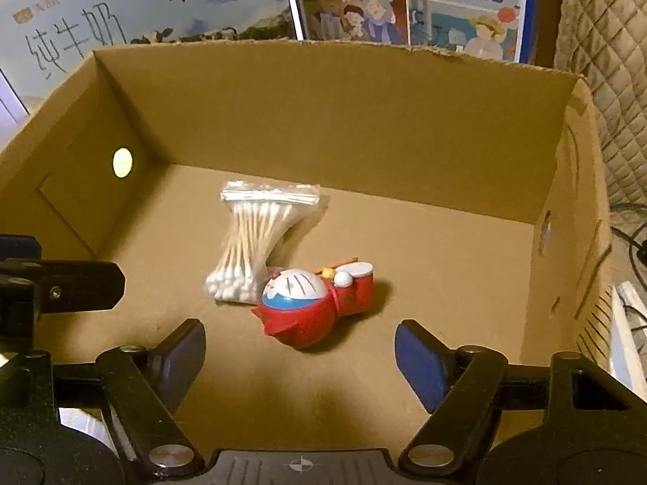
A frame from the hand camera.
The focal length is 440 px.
<question>How wide must the gripper open to fit around the red toy? I need it in inches. Tell me briefly.</question>
<answer>1.5 inches or so.</answer>
<question>How long is the red toy at its longest point? I need it in inches. Tell me briefly.</question>
<answer>Looks like 2.7 inches.</answer>
<question>Depth estimate for the cardboard box at pixel (x=461, y=172), please. I need it in inches. Tell me briefly.</question>
<answer>Estimated at 10.8 inches.</answer>
<question>If you stretched a string from the cardboard box at pixel (x=461, y=172) straight to the red toy at pixel (x=300, y=308), how long would it be? I need it in inches. Tell me briefly.</question>
<answer>Close to 5.3 inches.</answer>
